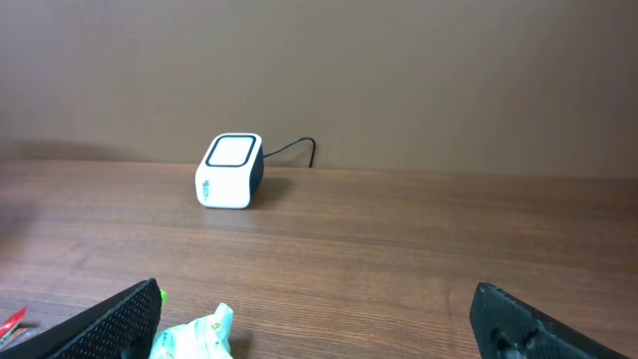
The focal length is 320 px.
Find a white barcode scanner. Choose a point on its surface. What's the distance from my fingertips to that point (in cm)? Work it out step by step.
Where the fingertips would meet: pixel (315, 297), depth ≈ 9.5 cm
White barcode scanner: pixel (229, 174), depth ≈ 49.2 cm
Ahead = object depth - fingertip depth = 49.2 - 9.5 = 39.7 cm
Right of the fingertips ≈ -13.1 cm
Down from the fingertips ≈ -4.1 cm
Total distance = √(ahead² + right² + down²) = √(39.7² + (-13.1)² + (-4.1)²) = 42.0 cm
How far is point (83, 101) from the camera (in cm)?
68.1
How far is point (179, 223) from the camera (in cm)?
47.7
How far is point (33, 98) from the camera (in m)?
0.701
